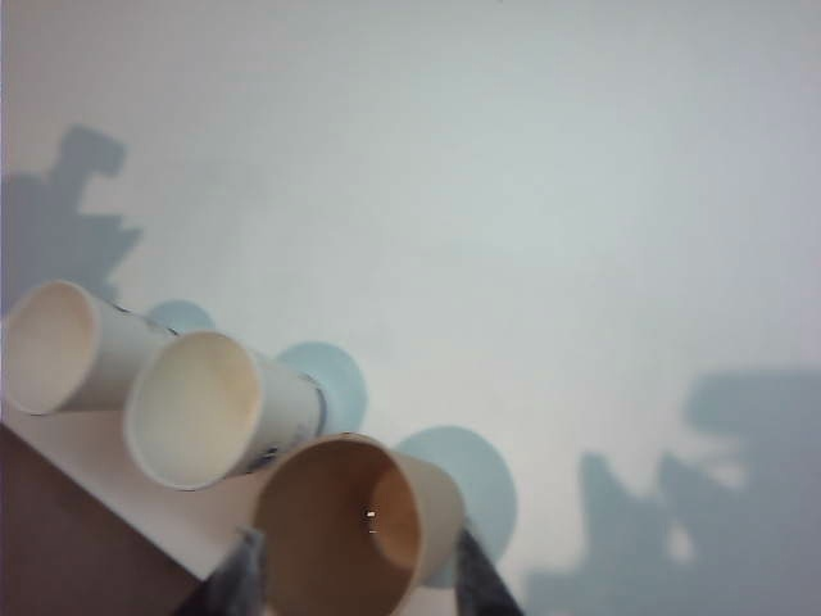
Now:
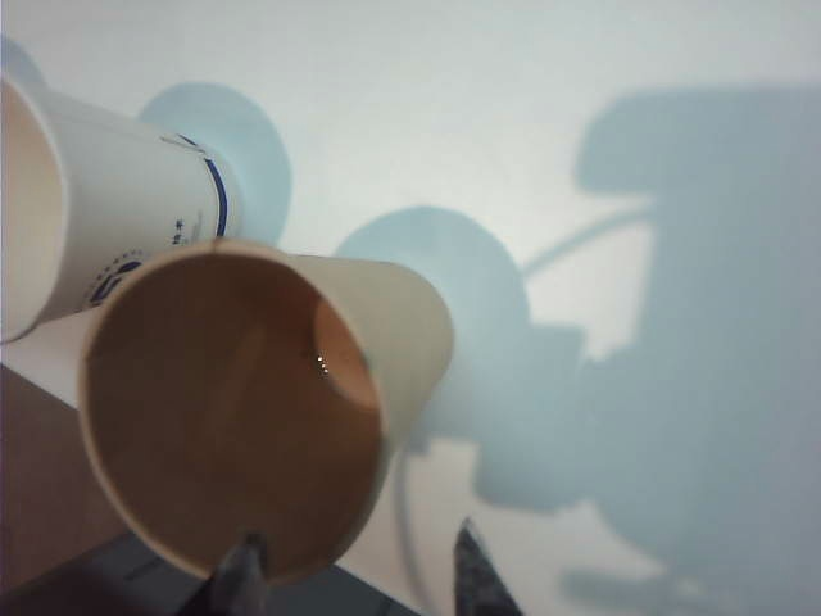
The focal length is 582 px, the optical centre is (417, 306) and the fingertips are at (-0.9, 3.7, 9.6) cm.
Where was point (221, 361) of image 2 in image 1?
[317, 512]
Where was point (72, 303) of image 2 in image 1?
[241, 469]
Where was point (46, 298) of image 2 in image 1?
[232, 464]
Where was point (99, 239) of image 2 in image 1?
[266, 432]
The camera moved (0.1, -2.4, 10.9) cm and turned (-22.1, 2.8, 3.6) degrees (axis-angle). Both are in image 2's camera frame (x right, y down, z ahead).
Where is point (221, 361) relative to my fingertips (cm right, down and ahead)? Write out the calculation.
Match in image 1: (317, 512)
Lens distortion: small
Corrected for the turn = (317, 512) rotated by (22.1, -2.8, -3.6) degrees = (300, 287)
Parallax in x = 300 - 221 = 79 px
Pixels from centre = 300 - 417 = -117 px
Depth = (focal length * move right - pixels from centre * move ahead) / parallax = (582 * 0.1 - (-117) * 10.9) / 79 = (58.2 - (-1275.3)) / 79 = 1333.5 / 79 = 16.9 cm
Right of the camera = (x - centre x) * depth / focal length = (221 - 417) * 16.9 / 582 = -5.7 cm
Down from the camera = (y - centre y) * depth / focal length = (361 - 306) * 16.9 / 582 = 1.6 cm
From the fingertips = (right, down, depth) - fingertips = (-5.7, 1.6, 16.9) - (-0.9, 3.7, 9.6) = (-4.8, -2.1, 7.3) cm
Is that point where the fingertips would close? no
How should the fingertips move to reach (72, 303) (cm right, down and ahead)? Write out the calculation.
Match in image 1: (241, 469)
Lens distortion: small
Corrected for the turn = (241, 469) rotated by (22.1, -2.8, -3.6) degrees = (219, 252)
Parallax in x = 219 - 72 = 147 px
Pixels from centre = 219 - 417 = -198 px
Depth = (focal length * move right - pixels from centre * move ahead) / parallax = (582 * 0.1 - (-198) * 10.9) / 147 = (58.2 - (-2158.2)) / 147 = 2216.4 / 147 = 15.1 cm
Right of the camera = (x - centre x) * depth / focal length = (72 - 417) * 15.1 / 582 = -9.0 cm
Down from the camera = (y - centre y) * depth / focal length = (303 - 306) * 15.1 / 582 = -0.1 cm
From the fingertips = (right, down, depth) - fingertips = (-9.0, -0.1, 15.1) - (-0.9, 3.7, 9.6) = (-8.1, -3.8, 5.5) cm
Is that point where the fingertips would close? no
